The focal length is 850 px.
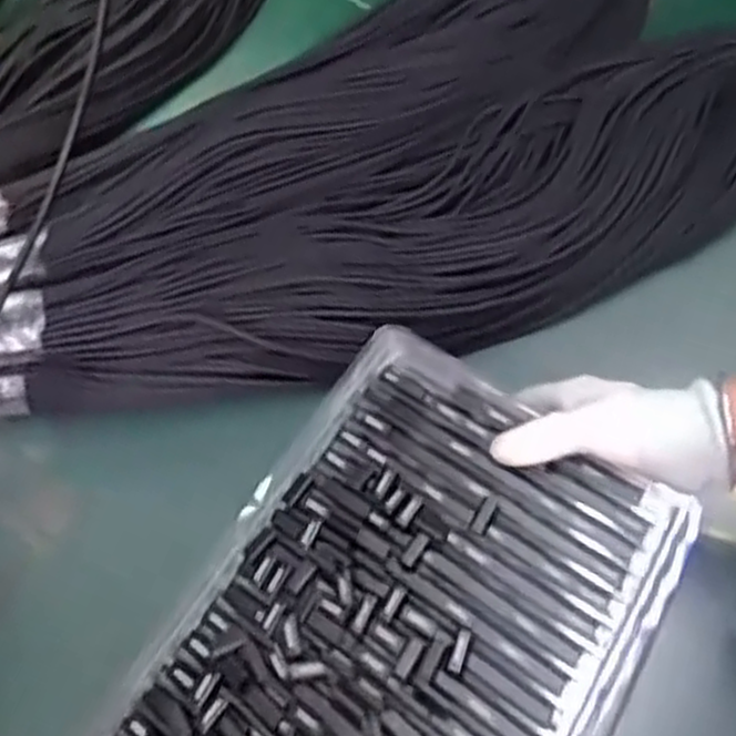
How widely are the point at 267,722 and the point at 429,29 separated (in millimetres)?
513

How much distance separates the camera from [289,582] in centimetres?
49.0

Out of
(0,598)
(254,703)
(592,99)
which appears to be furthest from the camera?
(592,99)

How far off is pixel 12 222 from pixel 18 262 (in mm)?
44

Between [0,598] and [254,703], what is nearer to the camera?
[254,703]

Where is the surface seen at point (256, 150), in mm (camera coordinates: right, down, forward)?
(-88, -173, 645)

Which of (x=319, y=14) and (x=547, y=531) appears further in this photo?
(x=319, y=14)

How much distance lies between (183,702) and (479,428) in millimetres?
209

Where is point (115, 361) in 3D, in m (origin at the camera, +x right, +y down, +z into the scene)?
(-0.174, -0.009, 0.596)

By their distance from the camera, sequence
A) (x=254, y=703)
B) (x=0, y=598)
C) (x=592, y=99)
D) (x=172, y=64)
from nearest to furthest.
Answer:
1. (x=254, y=703)
2. (x=0, y=598)
3. (x=592, y=99)
4. (x=172, y=64)

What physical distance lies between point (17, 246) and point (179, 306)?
0.138 meters

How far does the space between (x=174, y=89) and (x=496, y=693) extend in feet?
1.883

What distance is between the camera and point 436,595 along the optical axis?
0.480 meters

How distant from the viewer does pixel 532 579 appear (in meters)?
0.482

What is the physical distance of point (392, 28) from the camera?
0.687 metres

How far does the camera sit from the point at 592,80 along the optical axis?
67.9 centimetres

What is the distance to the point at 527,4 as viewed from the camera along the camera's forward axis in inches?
26.92

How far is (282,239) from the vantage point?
0.623 m

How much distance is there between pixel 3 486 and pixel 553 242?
0.435m

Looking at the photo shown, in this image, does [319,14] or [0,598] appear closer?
[0,598]

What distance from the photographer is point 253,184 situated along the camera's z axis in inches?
25.06

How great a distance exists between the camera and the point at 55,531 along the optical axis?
58.8cm

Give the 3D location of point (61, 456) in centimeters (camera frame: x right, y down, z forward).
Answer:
(-21.0, 5.3, 60.7)
